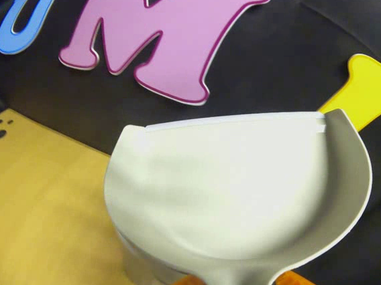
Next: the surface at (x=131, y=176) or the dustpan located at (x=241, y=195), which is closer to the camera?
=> the dustpan located at (x=241, y=195)
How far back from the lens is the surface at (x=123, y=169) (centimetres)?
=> about 16.4 cm
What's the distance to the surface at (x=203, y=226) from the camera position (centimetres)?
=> about 13.7 cm
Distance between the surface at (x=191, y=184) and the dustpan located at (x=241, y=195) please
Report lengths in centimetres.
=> about 3.8 cm
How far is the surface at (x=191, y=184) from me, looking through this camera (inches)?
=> about 6.2 in
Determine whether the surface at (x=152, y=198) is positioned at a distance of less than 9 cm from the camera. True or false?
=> false
